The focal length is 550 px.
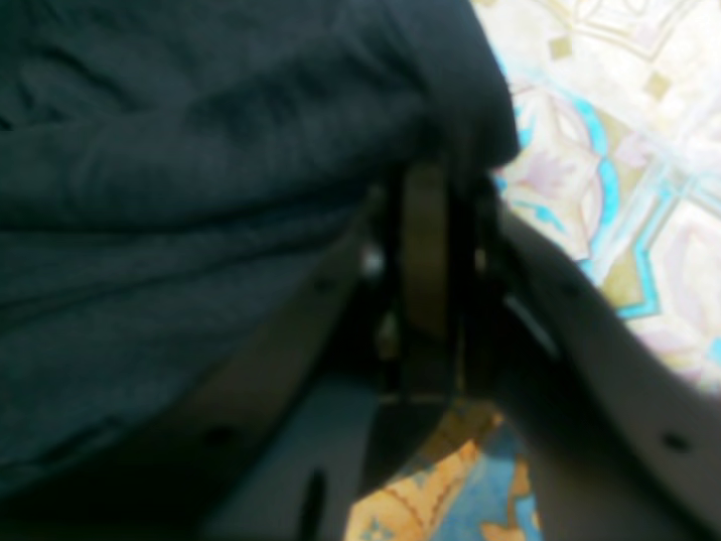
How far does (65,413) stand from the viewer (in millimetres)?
218

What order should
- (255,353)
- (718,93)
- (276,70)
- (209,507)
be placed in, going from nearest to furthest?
(209,507), (255,353), (718,93), (276,70)

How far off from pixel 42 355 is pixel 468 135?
0.174m

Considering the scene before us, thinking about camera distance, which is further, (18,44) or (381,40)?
(18,44)

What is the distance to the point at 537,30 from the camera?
0.568 ft

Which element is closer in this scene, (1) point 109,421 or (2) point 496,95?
(2) point 496,95

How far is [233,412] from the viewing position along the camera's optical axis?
0.065 m

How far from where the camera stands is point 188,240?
7.88 inches

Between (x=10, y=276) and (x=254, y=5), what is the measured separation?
0.135m

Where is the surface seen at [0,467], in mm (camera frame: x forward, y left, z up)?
(231, 132, -73)

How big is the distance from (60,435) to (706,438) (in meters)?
0.220

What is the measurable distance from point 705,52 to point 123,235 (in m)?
0.203

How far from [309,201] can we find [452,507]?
112 millimetres

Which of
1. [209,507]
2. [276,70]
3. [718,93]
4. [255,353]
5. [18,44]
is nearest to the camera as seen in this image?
[209,507]

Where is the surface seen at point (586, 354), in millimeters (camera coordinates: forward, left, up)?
(67, -29, -11)

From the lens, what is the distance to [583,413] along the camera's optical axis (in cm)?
6.5

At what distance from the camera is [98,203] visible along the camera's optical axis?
20.7cm

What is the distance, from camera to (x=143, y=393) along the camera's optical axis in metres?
0.207

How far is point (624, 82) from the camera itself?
0.161 meters

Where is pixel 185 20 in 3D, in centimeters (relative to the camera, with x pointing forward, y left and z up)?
(21.2, 6.4, 9.3)

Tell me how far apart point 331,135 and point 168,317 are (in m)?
0.086

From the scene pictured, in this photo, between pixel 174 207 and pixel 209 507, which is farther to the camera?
pixel 174 207

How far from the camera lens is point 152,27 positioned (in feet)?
0.714
